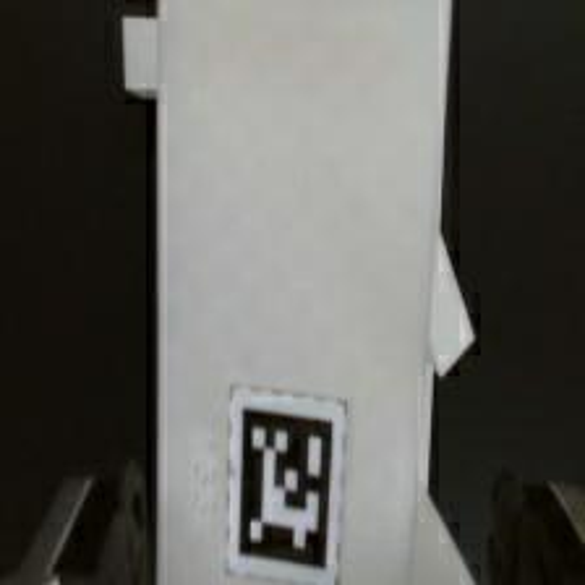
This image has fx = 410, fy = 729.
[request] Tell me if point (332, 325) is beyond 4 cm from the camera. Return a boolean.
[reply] True
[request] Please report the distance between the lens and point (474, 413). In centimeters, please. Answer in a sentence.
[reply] From the lens, point (474, 413) is about 27.0 cm away.
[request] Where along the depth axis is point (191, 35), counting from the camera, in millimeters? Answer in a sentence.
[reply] From the viewpoint of this photo, point (191, 35) is 82 mm away.
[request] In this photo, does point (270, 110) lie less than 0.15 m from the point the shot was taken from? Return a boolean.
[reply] True
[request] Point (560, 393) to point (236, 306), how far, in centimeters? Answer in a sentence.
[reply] A straight line from point (560, 393) to point (236, 306) would be 26.1 cm long.
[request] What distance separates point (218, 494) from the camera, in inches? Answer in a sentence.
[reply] Point (218, 494) is at a depth of 3.7 in.
